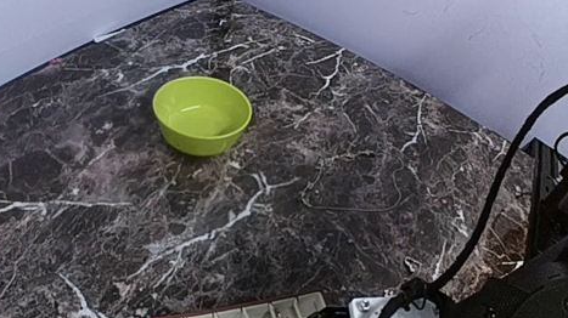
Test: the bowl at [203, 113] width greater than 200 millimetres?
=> No.
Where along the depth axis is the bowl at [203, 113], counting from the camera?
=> 52.2 centimetres.
